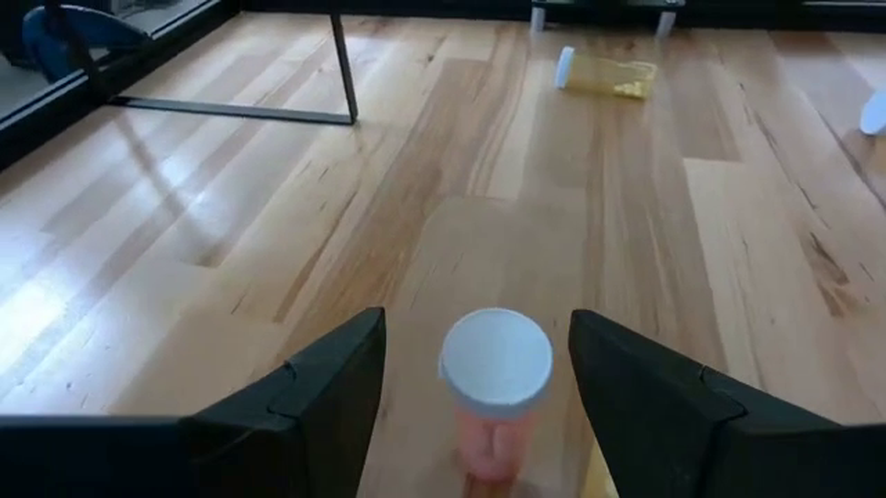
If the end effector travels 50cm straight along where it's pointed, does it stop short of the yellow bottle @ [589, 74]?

no

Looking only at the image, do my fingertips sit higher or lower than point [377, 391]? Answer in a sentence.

The fingertips are higher in the image.

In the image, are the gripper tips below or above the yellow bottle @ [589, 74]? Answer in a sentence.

The gripper tips appear below the yellow bottle @ [589, 74] in the image.

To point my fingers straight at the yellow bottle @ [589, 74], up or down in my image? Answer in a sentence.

To point right at the yellow bottle @ [589, 74], the image-frame shift for the gripper is up.

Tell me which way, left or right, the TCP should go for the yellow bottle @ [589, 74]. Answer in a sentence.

To center on the yellow bottle @ [589, 74], the arm must translate right.

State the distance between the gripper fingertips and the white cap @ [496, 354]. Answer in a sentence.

Right now, the white cap @ [496, 354] is 0.7cm from the gripper tips.

